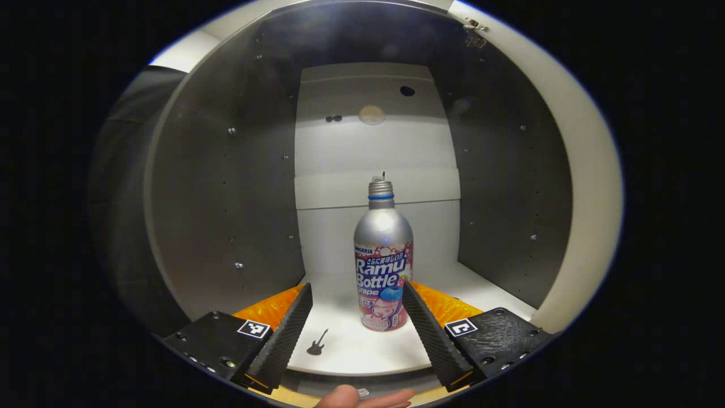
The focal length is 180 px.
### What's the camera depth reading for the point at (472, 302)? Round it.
19 cm.

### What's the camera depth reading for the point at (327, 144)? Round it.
35 cm.

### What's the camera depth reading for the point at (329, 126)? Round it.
35 cm.

